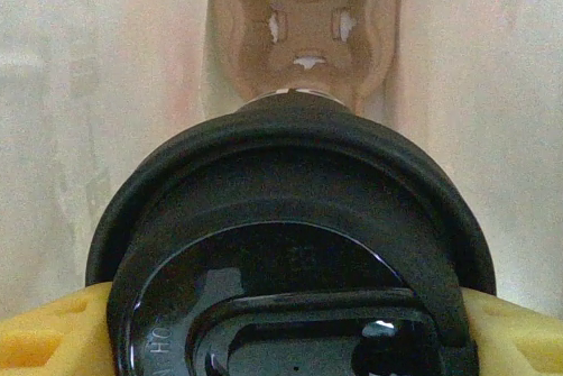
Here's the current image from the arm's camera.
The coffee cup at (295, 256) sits 1.0 inches from the gripper's fingertips.
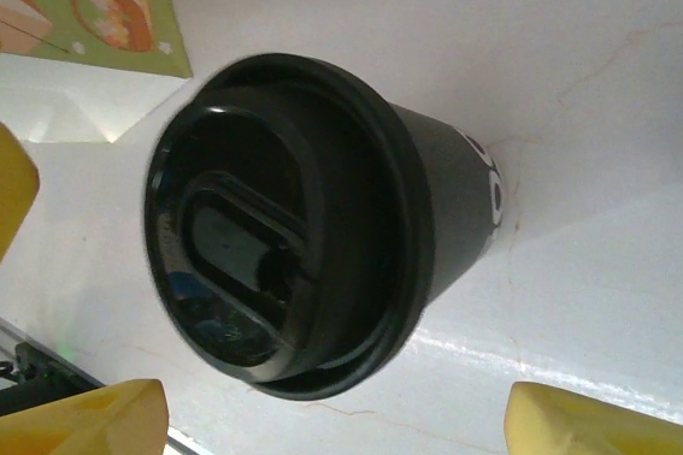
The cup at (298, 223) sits 1.5 inches from the gripper's fingertips.
